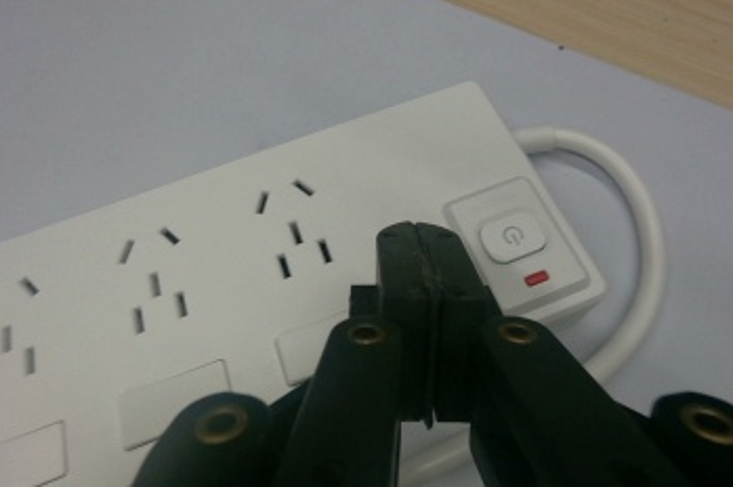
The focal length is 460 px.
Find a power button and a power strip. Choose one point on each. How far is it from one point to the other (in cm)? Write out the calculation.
Power button: at (511, 234), depth ≈ 13.2 cm
Power strip: at (164, 303), depth ≈ 13.2 cm
Gap across the image ≈ 10.2 cm
Depth gap = 13.2 − 13.2 = 0.0 cm
Straight-line distance = √(gap across the image² + depth gap²) = √(10.2² + 0.0²) = 10.2 cm
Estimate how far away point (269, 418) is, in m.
0.062
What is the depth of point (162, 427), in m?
0.116
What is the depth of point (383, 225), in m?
0.138
